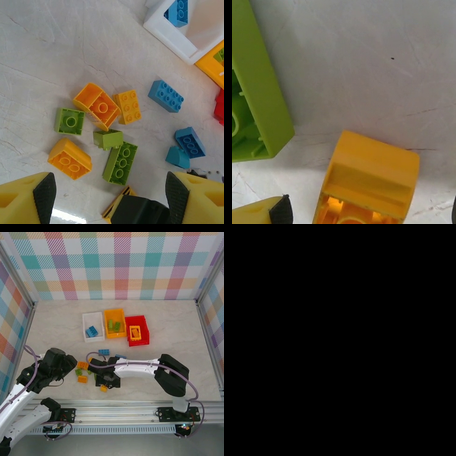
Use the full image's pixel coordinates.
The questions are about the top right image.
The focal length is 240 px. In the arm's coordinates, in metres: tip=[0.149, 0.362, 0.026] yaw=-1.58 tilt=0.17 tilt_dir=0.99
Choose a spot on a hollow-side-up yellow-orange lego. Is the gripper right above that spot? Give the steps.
Hollow-side-up yellow-orange lego: pixel (372, 181)
Going straight down, the gripper lands at: (371, 207)
Gap right in the image ≈ 0.001 m
Gap up in the image ≈ 0.015 m
Image right, in the arm's axes = (cos(yaw), sin(yaw)) = (cos(-1.58), sin(-1.58)) = (-0.009, -1.000)
Image up, in the arm's axes = (-sin(yaw), cos(yaw)) = (1.000, -0.009)
Move = gap right * image right + gap up * image up = 0.001 * (-0.009, -1.000) + 0.015 * (1.000, -0.009) = (0.015, -0.001) m
Target = tip + move = (0.149, 0.362) + (0.015, -0.001) = (0.164, 0.361) m
Distance to move = sqrt(0.015^2 + (-0.001)^2) = 0.015 m
Lined up (within 0.02 m)? 0.015 < 0.02, so yes
